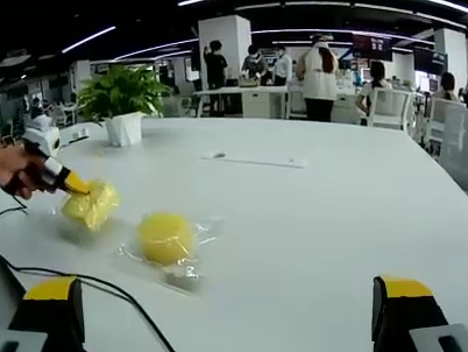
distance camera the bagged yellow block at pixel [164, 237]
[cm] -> approx. 31 centimeters
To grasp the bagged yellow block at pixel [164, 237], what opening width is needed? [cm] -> approx. 8 centimeters
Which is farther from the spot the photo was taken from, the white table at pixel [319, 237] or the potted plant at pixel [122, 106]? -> the potted plant
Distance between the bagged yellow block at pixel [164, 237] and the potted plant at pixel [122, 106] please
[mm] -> approx. 713 millimeters
